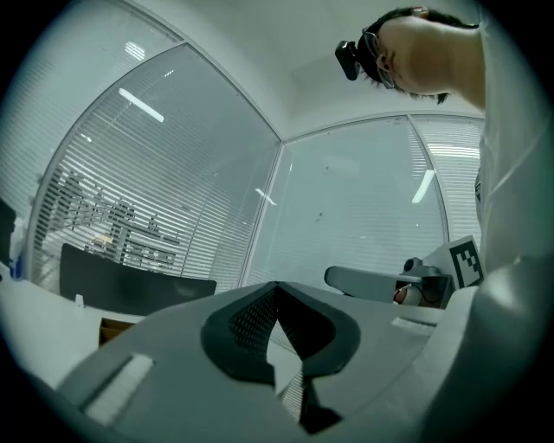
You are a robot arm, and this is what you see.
What depth does the camera see point x=376, y=219 at?
A) 27.7 centimetres
B) 55.6 centimetres
=> B)
How far are point x=239, y=300 and point x=312, y=246 from each other?
A) 67.9 centimetres
B) 8.0 centimetres
C) 16.3 centimetres
D) 33.2 centimetres
=> A)
Determine whether point x=209, y=247 or point x=183, y=221 is closer to the camera.
A) point x=209, y=247
B) point x=183, y=221
=> B)
Tell me if point x=239, y=300 is nearer to the camera than 20 centimetres.
A) Yes
B) No
=> A)
Based on this photo, what's the distance between point x=192, y=276 and point x=209, y=247?
A) 5.9 centimetres
B) 10.7 centimetres
C) 34.6 centimetres
D) 19.2 centimetres
=> D)
Estimate the real-world distance between point x=376, y=219 and point x=183, y=221.
A) 96.2 centimetres
B) 165.8 centimetres
=> A)
